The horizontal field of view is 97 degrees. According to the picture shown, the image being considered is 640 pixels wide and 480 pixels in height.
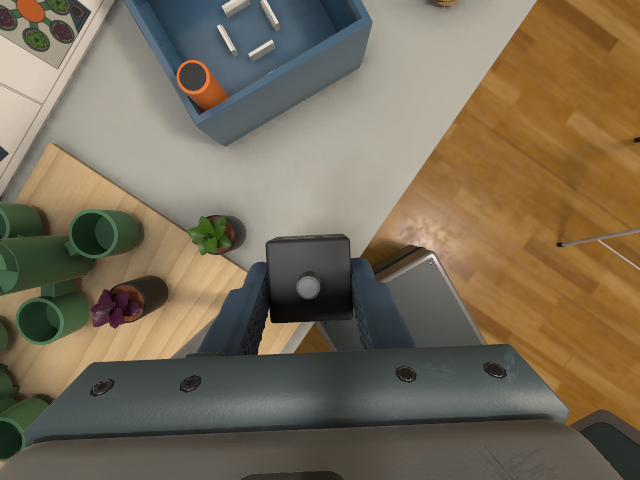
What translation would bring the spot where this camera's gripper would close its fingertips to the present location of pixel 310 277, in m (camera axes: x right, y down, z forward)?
(0.001, -0.003, -0.030)

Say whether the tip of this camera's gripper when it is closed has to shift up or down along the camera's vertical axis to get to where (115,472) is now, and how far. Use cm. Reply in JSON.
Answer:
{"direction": "down", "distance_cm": 2.0}

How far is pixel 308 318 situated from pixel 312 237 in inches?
1.69

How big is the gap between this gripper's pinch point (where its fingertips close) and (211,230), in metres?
0.131

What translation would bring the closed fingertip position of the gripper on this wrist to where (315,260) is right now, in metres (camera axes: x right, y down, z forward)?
(0.003, -0.010, -0.017)

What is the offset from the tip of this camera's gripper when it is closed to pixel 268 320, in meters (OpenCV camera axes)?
(-0.053, 0.071, 0.158)

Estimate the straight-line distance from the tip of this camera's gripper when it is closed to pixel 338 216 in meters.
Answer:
0.167

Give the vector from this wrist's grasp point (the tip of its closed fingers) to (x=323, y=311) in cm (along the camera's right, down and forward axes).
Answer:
(0.7, 1.7, -1.5)

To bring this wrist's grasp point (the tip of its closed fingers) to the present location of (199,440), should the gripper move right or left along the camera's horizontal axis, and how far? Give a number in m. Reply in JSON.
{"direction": "left", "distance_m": 0.017}

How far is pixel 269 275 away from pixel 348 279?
0.041 meters

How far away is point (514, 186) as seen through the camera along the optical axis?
1.085 meters

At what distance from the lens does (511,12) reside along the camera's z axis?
0.303 m

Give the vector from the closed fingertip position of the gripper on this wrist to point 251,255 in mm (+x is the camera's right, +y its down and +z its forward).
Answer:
(-73, -2, 162)

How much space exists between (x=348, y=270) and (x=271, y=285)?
0.041m

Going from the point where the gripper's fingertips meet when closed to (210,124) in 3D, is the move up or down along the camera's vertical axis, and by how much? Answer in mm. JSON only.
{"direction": "up", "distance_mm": 123}

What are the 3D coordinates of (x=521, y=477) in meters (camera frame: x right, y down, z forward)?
(0.032, 0.038, 0.045)

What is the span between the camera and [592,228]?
109.6 centimetres

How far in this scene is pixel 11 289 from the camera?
9.19 inches

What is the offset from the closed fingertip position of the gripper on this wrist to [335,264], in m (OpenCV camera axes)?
(0.013, -0.008, -0.017)

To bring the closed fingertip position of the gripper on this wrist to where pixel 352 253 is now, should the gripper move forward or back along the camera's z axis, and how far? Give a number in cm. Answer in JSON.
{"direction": "forward", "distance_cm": 16.1}
